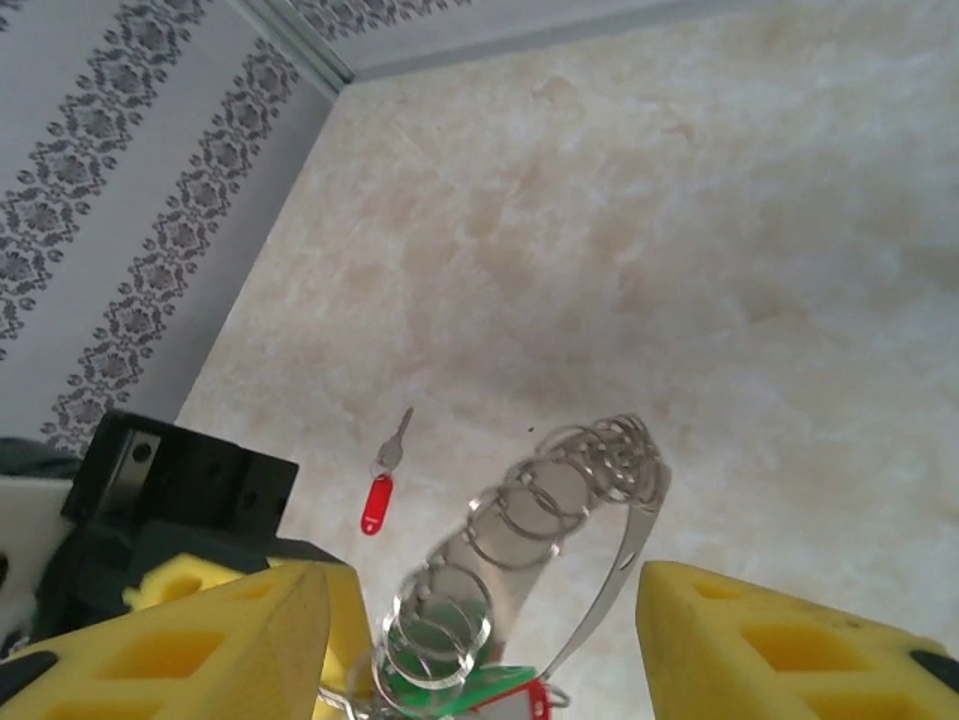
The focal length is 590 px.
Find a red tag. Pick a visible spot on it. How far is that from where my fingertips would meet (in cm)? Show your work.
Where the fingertips would meet: pixel (483, 589), depth ≈ 9.3 cm
Red tag: pixel (378, 501), depth ≈ 47.1 cm
Ahead = object depth − fingertip depth = 47.1 − 9.3 = 37.8 cm
Right of the fingertips ≈ -8.2 cm
Down from the fingertips ≈ 7.3 cm
Straight-line distance = √(ahead² + right² + down²) = √(37.8² + (-8.2)² + 7.3²) = 39.4 cm
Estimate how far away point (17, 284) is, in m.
0.618
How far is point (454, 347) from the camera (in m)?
0.493
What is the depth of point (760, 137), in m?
0.406
